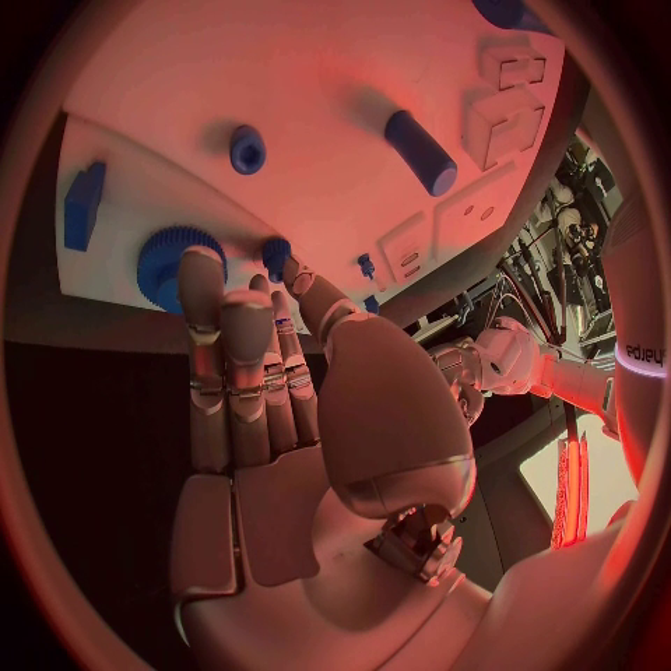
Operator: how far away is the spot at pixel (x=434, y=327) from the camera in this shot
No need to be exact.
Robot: Roughly 152 cm from the viewpoint.
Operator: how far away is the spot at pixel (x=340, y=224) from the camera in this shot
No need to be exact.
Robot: Roughly 12 cm from the viewpoint.
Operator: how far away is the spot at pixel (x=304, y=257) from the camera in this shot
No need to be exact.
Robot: Roughly 15 cm from the viewpoint.
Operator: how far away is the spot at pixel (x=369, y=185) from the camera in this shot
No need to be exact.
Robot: Roughly 10 cm from the viewpoint.
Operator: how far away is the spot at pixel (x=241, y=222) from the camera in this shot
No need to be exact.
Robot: Roughly 10 cm from the viewpoint.
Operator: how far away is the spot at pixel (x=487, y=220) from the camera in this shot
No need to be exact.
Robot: Roughly 19 cm from the viewpoint.
